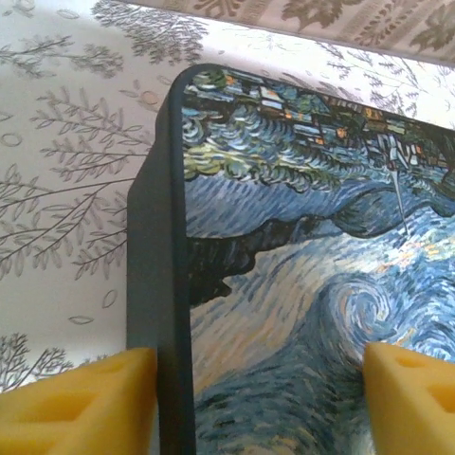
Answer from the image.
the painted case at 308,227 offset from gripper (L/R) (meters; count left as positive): -0.013
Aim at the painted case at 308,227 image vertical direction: up
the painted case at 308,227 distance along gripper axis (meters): 0.019
